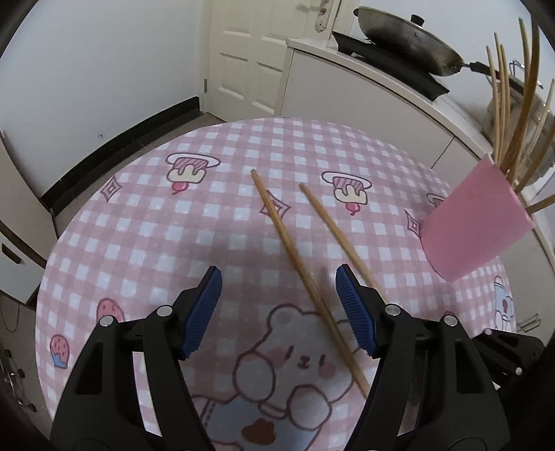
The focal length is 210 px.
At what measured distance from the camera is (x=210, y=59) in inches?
42.95

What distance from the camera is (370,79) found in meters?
0.328

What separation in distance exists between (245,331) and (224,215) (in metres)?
0.086

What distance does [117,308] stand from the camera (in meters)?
0.102

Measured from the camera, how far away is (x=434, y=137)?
0.314 meters

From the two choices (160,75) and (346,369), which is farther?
(160,75)

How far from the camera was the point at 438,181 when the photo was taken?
25.1 cm

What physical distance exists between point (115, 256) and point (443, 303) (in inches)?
11.01

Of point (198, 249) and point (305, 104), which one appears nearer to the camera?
point (198, 249)

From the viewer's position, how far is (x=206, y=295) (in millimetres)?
92

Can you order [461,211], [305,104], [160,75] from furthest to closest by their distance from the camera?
[160,75]
[305,104]
[461,211]

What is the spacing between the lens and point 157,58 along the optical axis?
2.940 feet

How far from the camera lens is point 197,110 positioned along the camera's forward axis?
1.452 m

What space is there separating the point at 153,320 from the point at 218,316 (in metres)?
0.058

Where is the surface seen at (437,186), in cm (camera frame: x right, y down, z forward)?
(22.5, -4.0, 24.2)

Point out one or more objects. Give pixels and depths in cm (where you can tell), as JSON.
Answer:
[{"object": "round table", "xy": [146, 222], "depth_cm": 14.3}, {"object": "dark wok", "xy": [406, 38]}, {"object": "white door", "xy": [253, 52], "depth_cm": 91.6}, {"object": "white counter", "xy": [364, 90], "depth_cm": 34.8}, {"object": "pink cup", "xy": [475, 222]}]

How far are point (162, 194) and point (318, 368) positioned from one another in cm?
17.5

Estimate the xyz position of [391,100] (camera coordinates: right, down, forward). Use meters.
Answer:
(0.215, -0.217, 0.328)
